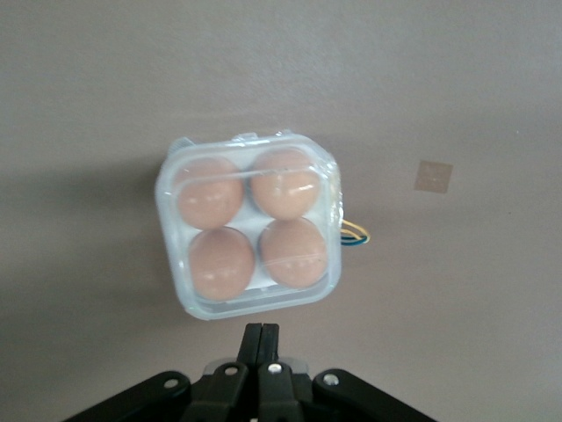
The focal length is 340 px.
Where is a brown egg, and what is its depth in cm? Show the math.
Location: (221, 252)
Edges: (216, 228), (228, 299)
Apparent size = √((228 - 216)² + (299 - 228)²) = 72 px
Real size ≈ 4.2 cm
Depth = focal length × real size / apparent size = 340 × 4.2 / 72 = 19.8 cm
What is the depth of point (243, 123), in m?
0.23
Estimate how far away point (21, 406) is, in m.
0.25
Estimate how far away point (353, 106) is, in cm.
24.0
